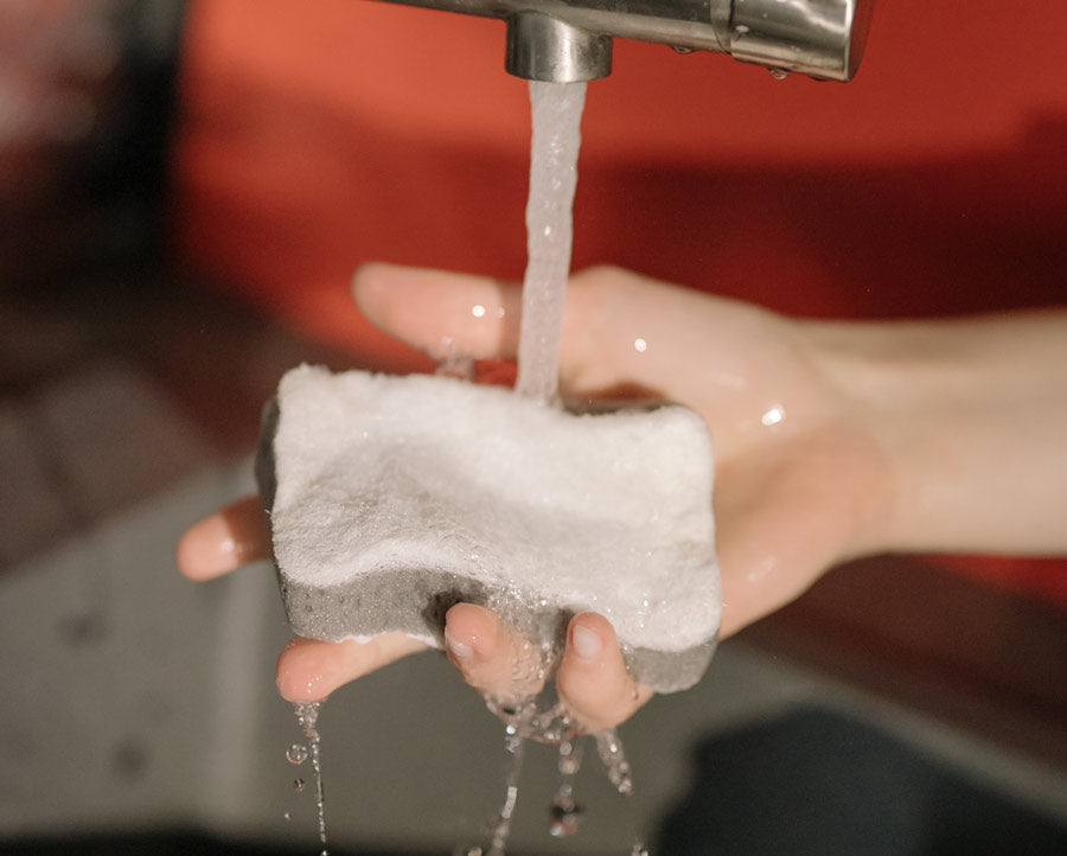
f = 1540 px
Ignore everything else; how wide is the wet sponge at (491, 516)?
6.1 centimetres.

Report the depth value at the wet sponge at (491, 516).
36.2 centimetres.

